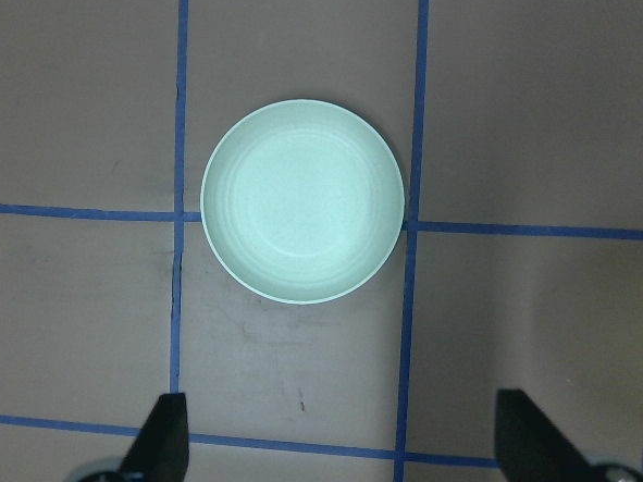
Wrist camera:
Q1. Fingertips to the green plate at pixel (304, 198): how far?
a. 363 millimetres
b. 200 millimetres
c. 656 millimetres
A1. a. 363 millimetres

